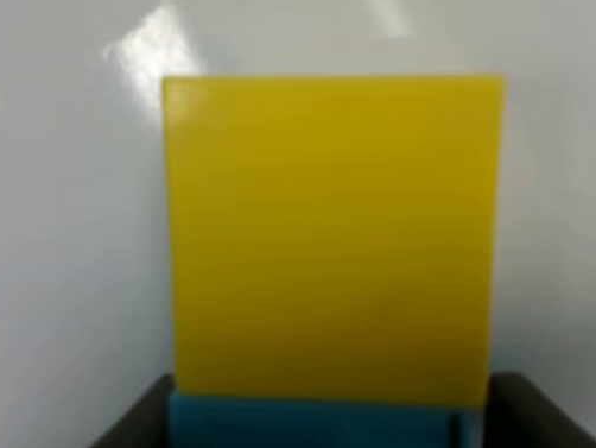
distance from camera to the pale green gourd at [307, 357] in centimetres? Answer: I can't answer that: there isn't a pale green gourd in the photo.
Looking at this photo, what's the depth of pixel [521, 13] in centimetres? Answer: approx. 12.2 cm
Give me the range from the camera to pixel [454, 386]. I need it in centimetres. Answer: approx. 9.9 cm
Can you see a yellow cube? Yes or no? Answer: yes
